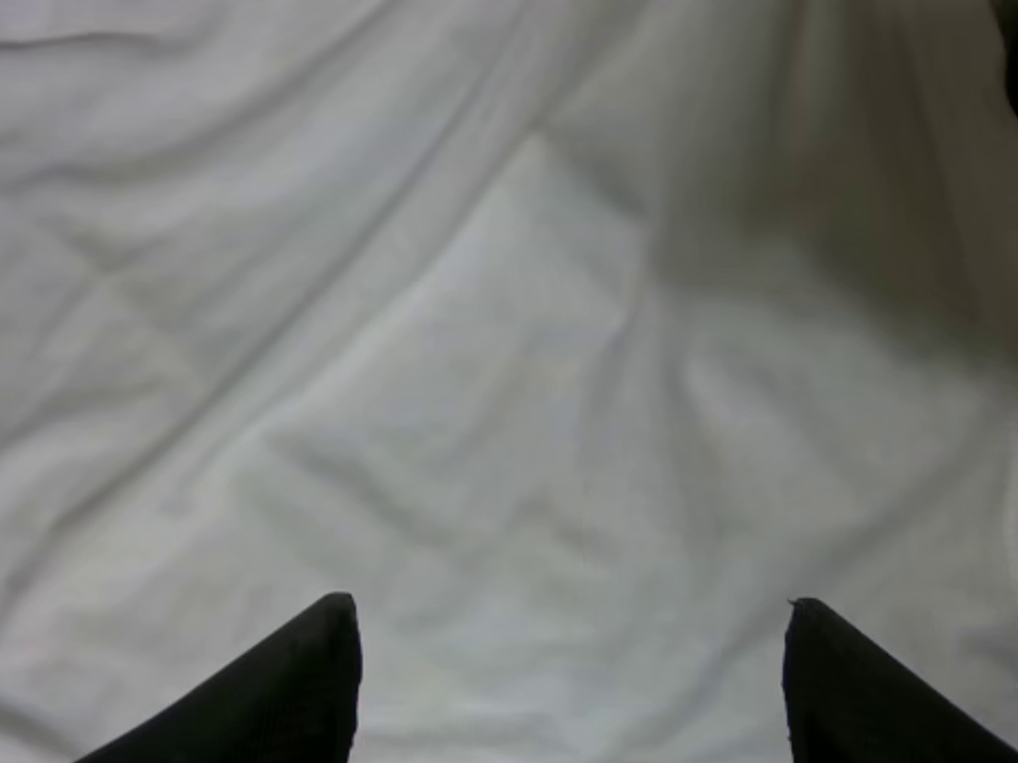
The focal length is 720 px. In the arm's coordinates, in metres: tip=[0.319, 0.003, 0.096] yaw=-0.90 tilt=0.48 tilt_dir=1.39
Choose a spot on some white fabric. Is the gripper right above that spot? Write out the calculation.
White fabric: pixel (519, 317)
Spot straight below the gripper: (702, 494)
Error right in the image ≈ -0.054 m
Error up in the image ≈ 0.048 m
Image right, in the arm's axes = (cos(yaw), sin(yaw)) = (cos(-0.90), sin(-0.90)) = (0.622, -0.783)
Image up, in the arm's axes = (-sin(yaw), cos(yaw)) = (0.783, 0.622)
Move = error right · image right + error up · image up = -0.054 · (0.622, -0.783) + 0.048 · (0.783, 0.622) = (0.004, 0.072) m
Target = tip + move = (0.319, 0.003) + (0.004, 0.072) = (0.323, 0.075) m
Length of the move = √(0.004² + 0.072²) = 0.072 m
Lined up (within 0.02 m)? 0.072 ≥ 0.02, so no
